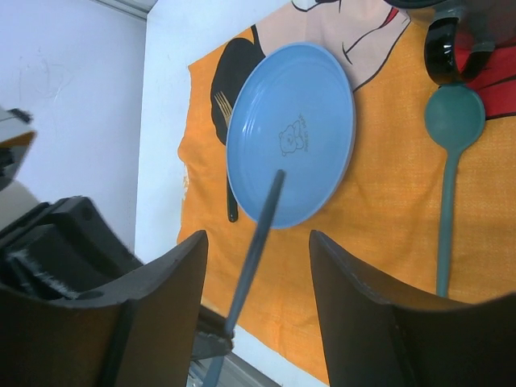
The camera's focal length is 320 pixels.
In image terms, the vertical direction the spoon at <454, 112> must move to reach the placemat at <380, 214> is down.
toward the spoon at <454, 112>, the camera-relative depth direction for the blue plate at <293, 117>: closer
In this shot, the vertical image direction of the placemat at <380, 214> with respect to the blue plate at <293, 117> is down.
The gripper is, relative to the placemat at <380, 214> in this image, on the left.
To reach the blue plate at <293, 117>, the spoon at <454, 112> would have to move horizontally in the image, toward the left.
